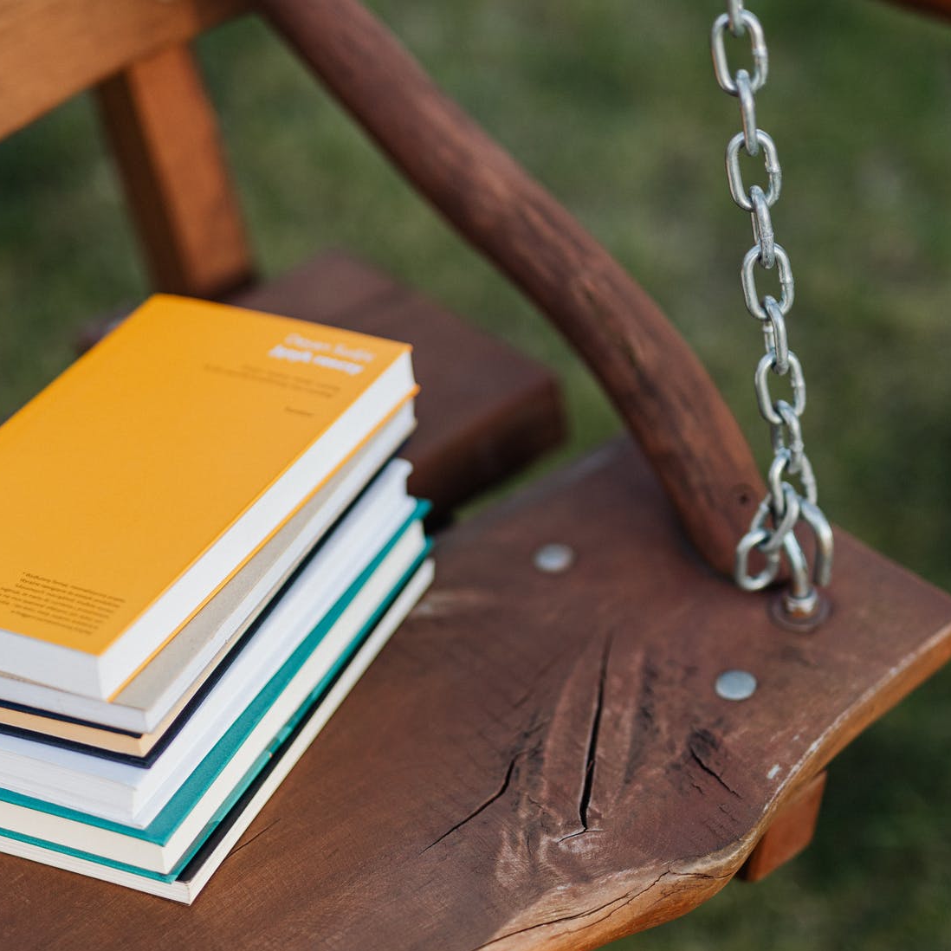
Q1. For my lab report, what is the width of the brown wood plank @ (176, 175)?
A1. 5.2 cm, roughly.

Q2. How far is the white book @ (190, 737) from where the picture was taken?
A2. The camera is 78.6 cm from the white book @ (190, 737).

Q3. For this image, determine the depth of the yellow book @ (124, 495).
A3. The depth is 81.7 cm.

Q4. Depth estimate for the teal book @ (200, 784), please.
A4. Depth: 79.3 cm.

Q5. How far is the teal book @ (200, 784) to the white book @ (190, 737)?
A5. Approximately 1.9 cm.

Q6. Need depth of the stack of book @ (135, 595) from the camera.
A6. Around 76.2 cm.

